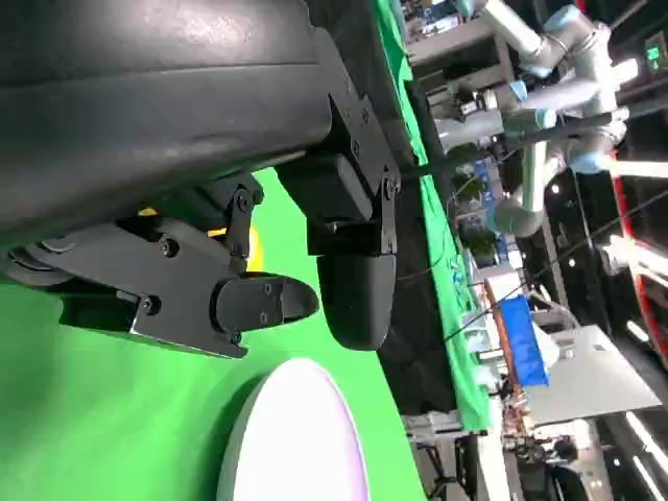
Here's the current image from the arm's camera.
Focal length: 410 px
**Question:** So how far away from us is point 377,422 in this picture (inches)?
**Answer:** about 20.2 in

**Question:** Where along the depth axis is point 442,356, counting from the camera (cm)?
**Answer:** about 101.0 cm

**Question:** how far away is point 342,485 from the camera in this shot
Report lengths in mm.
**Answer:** about 346 mm

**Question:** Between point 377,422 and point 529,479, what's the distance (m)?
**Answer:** about 3.580 m

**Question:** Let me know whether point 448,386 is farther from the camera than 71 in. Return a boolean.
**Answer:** false

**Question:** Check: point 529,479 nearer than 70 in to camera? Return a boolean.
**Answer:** false

